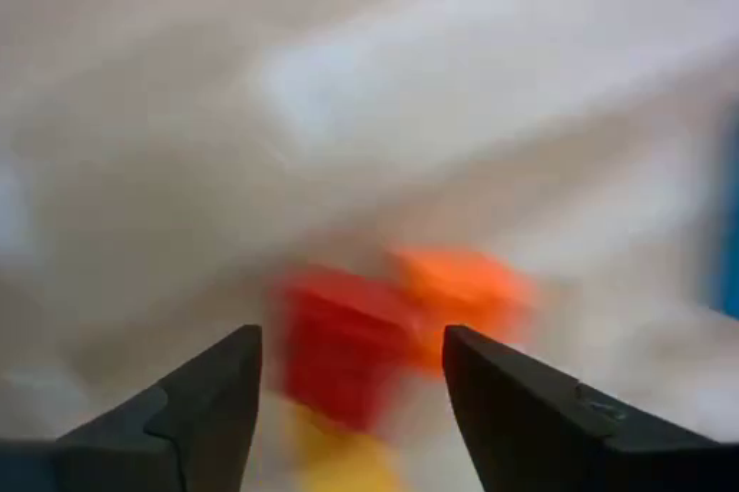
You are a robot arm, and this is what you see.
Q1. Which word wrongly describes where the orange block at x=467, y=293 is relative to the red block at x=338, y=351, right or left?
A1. Left

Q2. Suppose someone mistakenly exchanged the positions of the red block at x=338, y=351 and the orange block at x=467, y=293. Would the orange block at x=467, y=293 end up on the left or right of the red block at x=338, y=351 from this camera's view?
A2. Left

